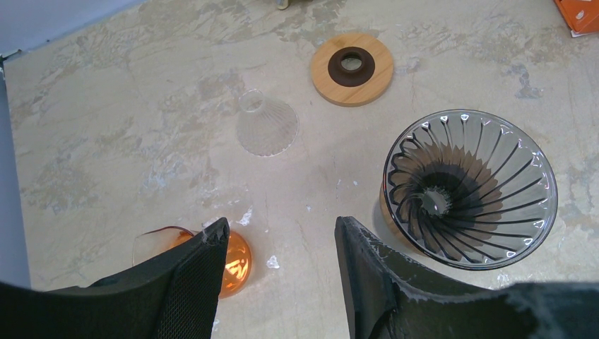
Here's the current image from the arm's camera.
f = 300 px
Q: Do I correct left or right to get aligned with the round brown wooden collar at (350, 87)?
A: Relative to the end effector, the round brown wooden collar at (350, 87) falls on the right.
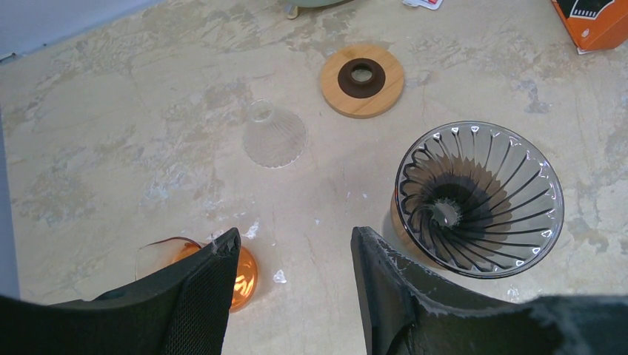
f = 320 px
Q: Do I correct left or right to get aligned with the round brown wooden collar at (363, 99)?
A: Relative to the end effector, the round brown wooden collar at (363, 99) falls on the right.
